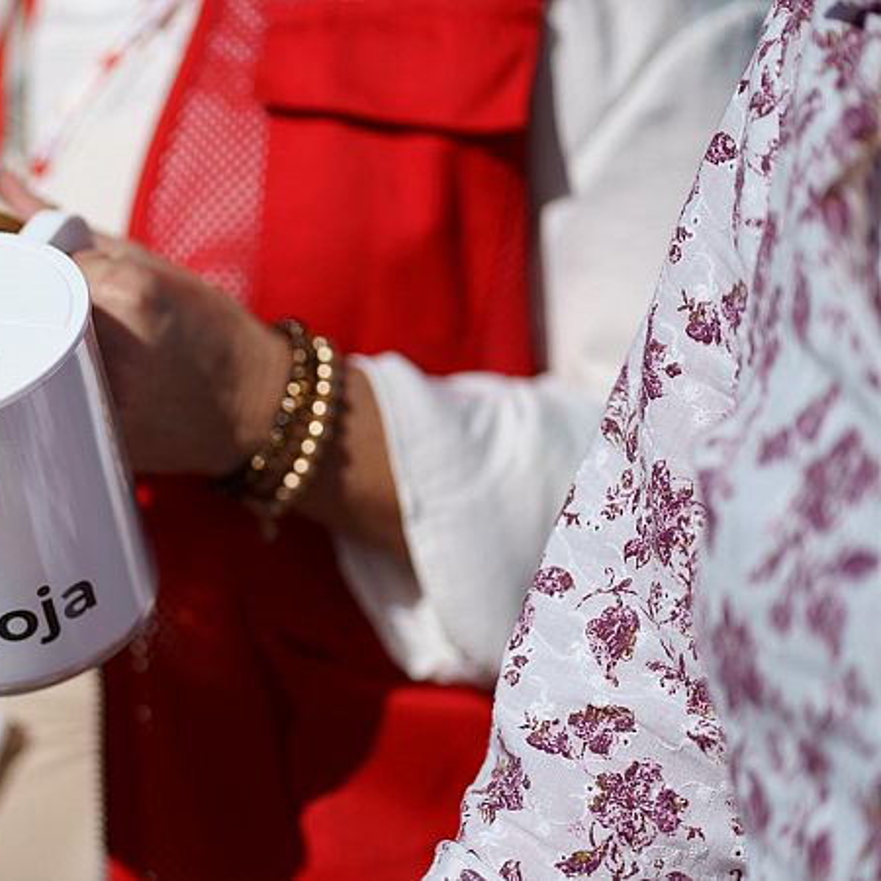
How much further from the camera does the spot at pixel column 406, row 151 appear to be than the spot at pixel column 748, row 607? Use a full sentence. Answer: The spot at pixel column 406, row 151 is more remote from the camera than the spot at pixel column 748, row 607 by 32.3 centimeters.
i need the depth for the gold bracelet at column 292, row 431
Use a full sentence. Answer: Measured from the camera, the gold bracelet at column 292, row 431 is 86.9 centimeters away.
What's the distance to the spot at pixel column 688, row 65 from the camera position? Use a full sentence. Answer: The spot at pixel column 688, row 65 appears at a camera distance of 89.8 centimeters.
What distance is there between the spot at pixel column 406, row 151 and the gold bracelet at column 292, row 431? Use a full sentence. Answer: Between the spot at pixel column 406, row 151 and the gold bracelet at column 292, row 431, the distance is 12.0 centimeters.
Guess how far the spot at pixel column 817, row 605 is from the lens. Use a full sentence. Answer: From the look of it, the spot at pixel column 817, row 605 is 58.7 centimeters from the camera.
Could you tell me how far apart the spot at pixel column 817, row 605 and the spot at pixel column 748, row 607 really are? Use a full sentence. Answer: The spot at pixel column 817, row 605 and the spot at pixel column 748, row 607 sit about 1.8 centimeters from each other.
